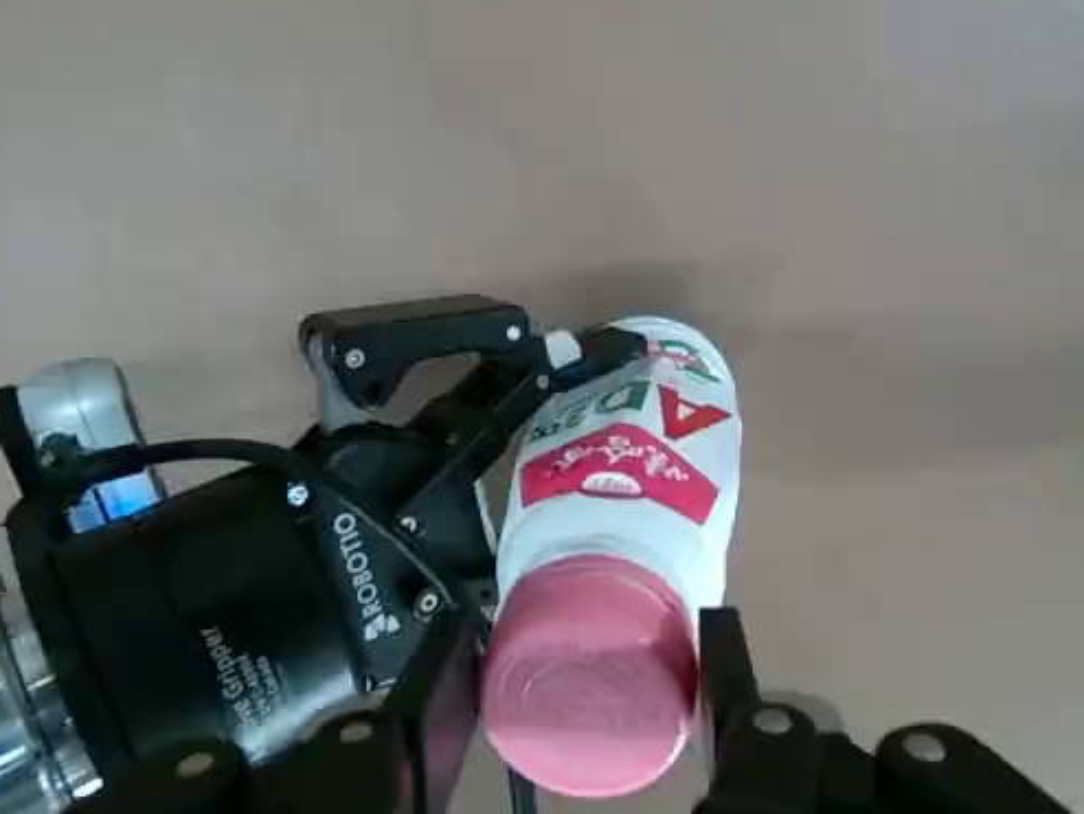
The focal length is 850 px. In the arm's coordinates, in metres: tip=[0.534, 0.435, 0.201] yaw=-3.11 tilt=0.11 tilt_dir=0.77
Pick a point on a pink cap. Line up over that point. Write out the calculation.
Pink cap: pixel (591, 681)
Going straight down, the gripper lands at: (595, 641)
Error right in the image ≈ 0.000 m
Error up in the image ≈ -0.003 m
Image right, in the arm's axes = (cos(yaw), sin(yaw)) = (cos(-3.11), sin(-3.11)) = (-1.000, -0.032)
Image up, in the arm's axes = (-sin(yaw), cos(yaw)) = (0.032, -1.000)
Move = error right × image right + error up × image up = 0.000 × (-1.000, -0.032) + (-0.003) × (0.032, -1.000) = (0.000, 0.003) m
New position = tip + move = (0.534, 0.435) + (0.000, 0.003) = (0.534, 0.438) m
Distance to move = √(0.000² + 0.003²) = 0.003 m
Lined up before the move (within 0.02 m)? 0.003 < 0.02, so yes
